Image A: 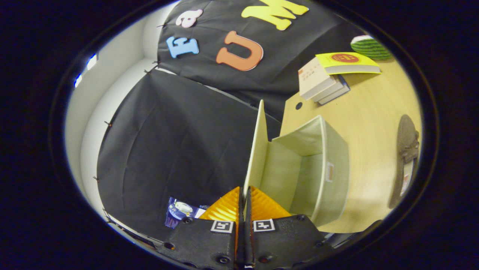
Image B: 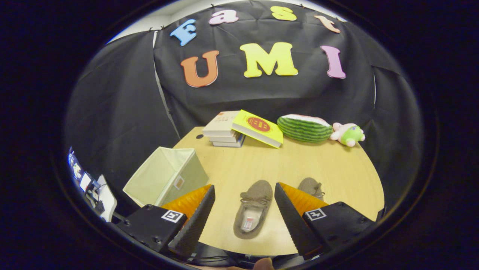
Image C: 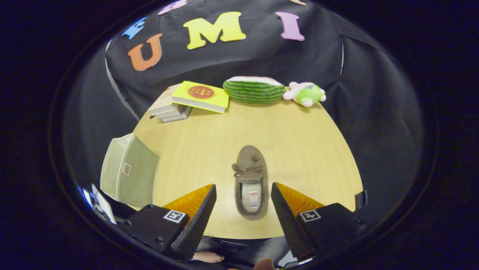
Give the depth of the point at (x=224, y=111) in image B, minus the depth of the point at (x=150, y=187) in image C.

0.561 metres

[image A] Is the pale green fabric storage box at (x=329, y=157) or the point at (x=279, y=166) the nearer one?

the pale green fabric storage box at (x=329, y=157)

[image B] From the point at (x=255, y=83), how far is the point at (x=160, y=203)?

0.824 metres

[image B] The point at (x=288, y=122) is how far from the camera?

0.588 metres

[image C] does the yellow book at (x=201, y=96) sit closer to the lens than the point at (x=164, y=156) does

no

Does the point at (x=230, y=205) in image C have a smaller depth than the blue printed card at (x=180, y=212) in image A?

yes

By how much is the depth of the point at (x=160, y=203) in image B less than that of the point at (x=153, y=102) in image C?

0.559 metres

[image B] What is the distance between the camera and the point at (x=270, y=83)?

0.699 metres

